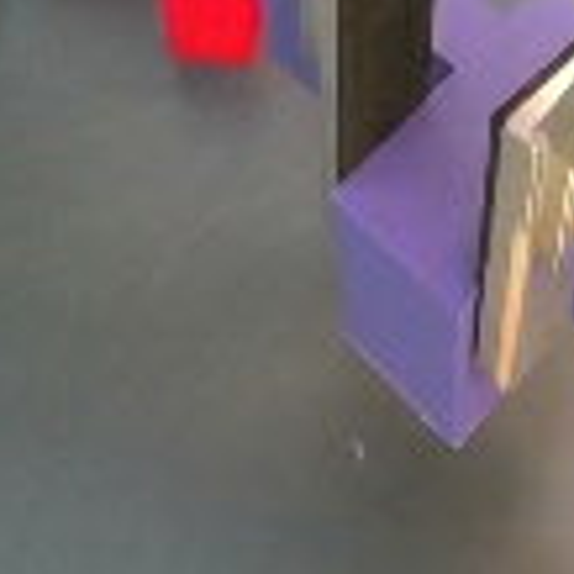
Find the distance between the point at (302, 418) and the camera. 249 millimeters
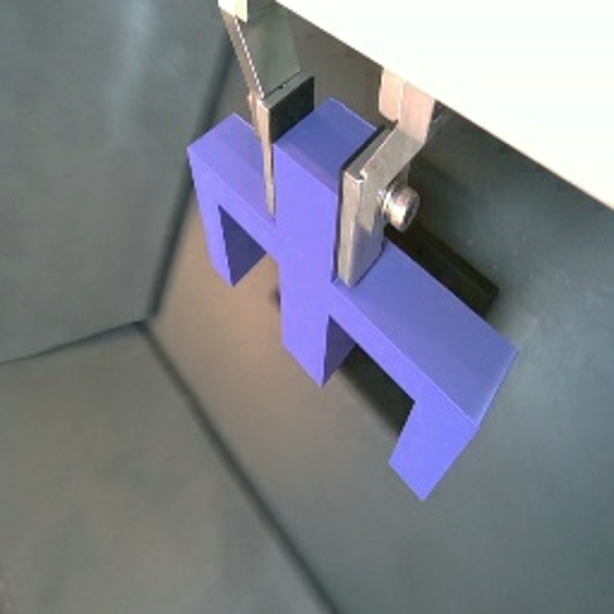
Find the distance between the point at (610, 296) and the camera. 199 millimeters
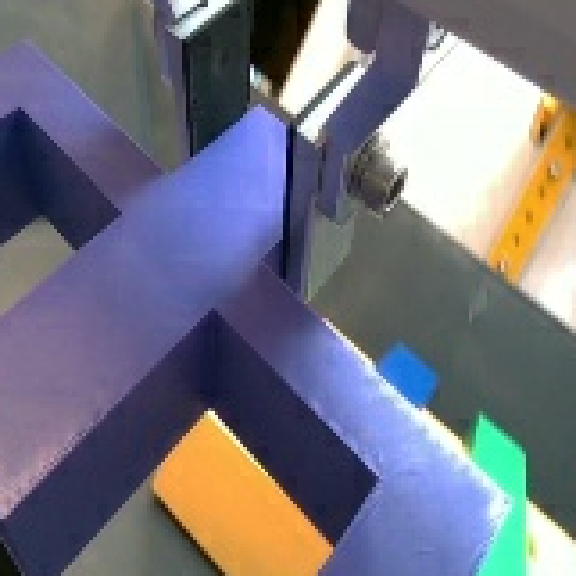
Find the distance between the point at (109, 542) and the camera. 257 millimeters
